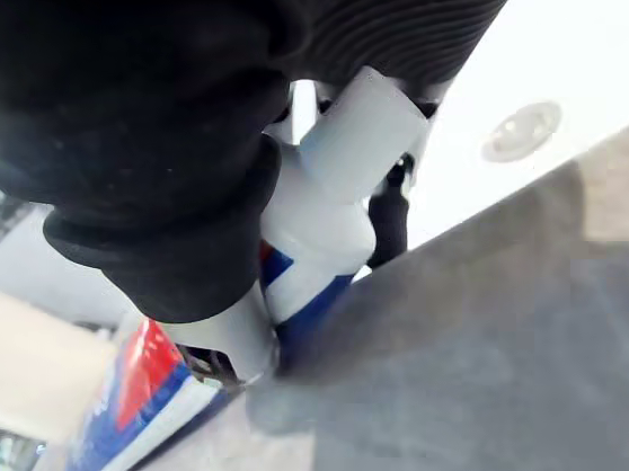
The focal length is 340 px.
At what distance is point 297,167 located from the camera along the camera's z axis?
0.083 meters

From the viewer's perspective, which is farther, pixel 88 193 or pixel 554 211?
pixel 554 211

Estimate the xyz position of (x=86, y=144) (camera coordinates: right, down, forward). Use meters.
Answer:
(-0.031, -0.012, 0.046)

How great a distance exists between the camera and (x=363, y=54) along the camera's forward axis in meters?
0.074

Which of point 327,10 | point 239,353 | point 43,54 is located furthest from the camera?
point 239,353

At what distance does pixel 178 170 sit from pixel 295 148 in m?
0.037

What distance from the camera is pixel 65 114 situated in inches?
1.67

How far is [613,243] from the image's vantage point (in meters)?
0.088

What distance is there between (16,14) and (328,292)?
0.265ft

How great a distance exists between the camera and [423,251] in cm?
9.3

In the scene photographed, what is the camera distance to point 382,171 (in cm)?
8.4

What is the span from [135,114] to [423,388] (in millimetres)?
68

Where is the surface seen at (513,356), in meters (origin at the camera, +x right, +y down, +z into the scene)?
(0.051, 0.031, 0.088)

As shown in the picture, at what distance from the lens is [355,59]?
75 mm

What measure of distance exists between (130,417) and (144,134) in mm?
131

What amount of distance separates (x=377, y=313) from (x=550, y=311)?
0.044 metres

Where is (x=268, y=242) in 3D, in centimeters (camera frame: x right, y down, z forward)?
(-1.2, 0.2, 8.7)

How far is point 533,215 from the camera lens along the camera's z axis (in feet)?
0.253

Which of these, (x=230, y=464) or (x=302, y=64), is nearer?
(x=302, y=64)

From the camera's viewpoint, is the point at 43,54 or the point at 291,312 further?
the point at 291,312

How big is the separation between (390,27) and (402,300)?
0.208 feet

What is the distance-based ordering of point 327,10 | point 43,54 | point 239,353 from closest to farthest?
point 43,54 → point 327,10 → point 239,353

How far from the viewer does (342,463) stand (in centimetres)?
5.4
